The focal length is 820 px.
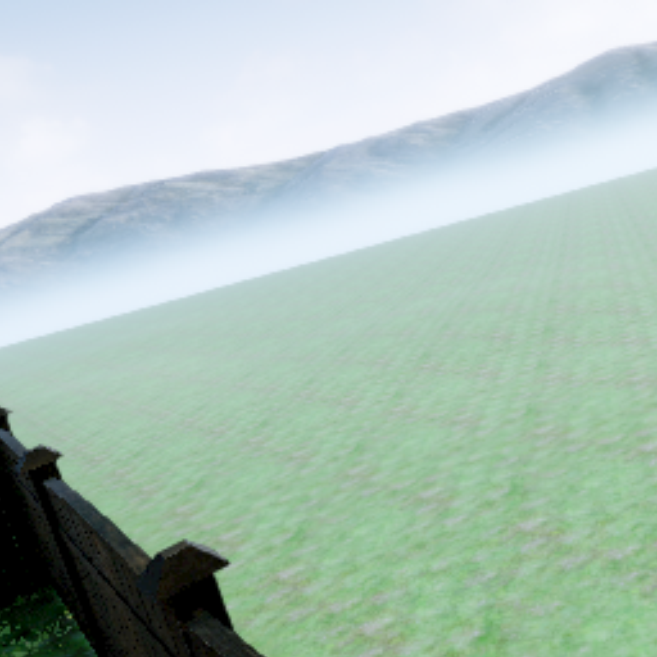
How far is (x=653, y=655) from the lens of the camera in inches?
211

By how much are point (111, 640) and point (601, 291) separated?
13760 mm

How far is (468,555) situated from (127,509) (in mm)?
6637

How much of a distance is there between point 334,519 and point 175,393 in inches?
482

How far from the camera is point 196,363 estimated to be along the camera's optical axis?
85.0 feet

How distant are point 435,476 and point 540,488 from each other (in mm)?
1691

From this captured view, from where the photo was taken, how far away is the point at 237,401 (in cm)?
1780

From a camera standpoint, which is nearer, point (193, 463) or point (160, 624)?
point (160, 624)

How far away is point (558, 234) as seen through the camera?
3032 centimetres

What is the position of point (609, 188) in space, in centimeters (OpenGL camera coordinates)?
(1538, 764, -4265)

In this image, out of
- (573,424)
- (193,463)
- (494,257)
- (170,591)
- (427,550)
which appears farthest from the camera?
(494,257)

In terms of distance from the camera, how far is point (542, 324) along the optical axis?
16.2 m

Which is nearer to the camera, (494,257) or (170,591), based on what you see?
(170,591)

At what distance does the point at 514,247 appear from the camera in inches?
1203

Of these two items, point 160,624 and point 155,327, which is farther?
point 155,327

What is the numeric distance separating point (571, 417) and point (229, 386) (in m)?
11.1

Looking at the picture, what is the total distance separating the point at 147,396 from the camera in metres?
22.2

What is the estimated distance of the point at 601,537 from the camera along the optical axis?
7067mm

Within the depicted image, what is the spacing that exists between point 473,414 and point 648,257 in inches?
422

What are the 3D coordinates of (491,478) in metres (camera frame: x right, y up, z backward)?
(1.87, -1.69, -9.20)

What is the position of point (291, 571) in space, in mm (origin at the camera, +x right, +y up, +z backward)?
(-317, -2462, -8719)

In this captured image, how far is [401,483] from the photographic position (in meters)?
10.0

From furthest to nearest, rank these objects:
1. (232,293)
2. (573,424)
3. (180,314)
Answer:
(232,293), (180,314), (573,424)
